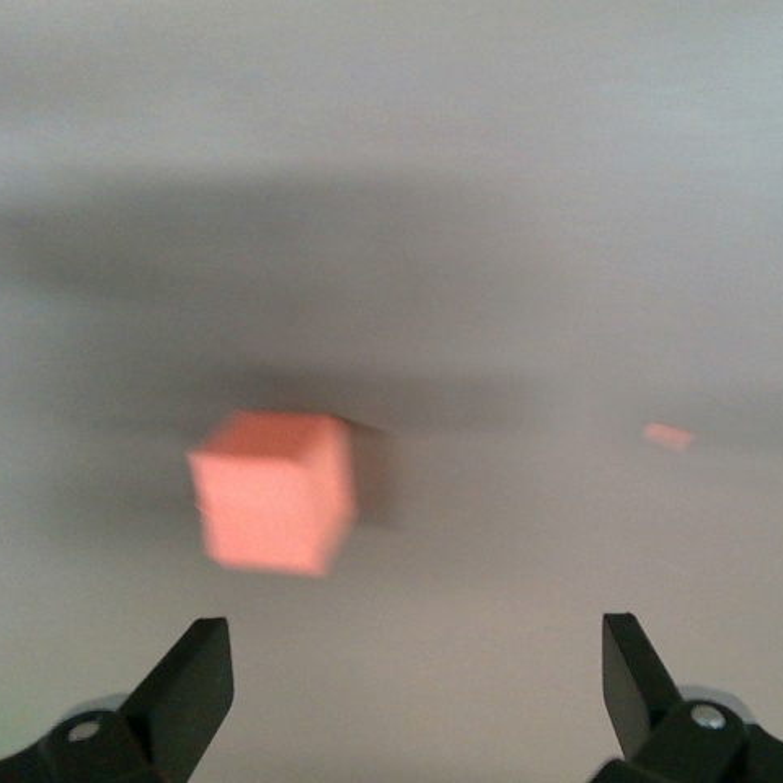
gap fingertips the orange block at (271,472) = 15.7 centimetres
